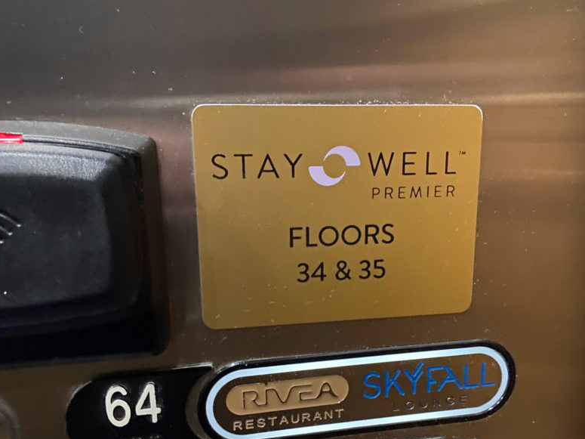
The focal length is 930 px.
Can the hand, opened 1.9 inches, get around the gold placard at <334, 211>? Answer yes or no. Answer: no
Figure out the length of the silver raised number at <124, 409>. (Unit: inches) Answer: 0.8 inches
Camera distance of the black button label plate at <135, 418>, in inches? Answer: 13.6 inches
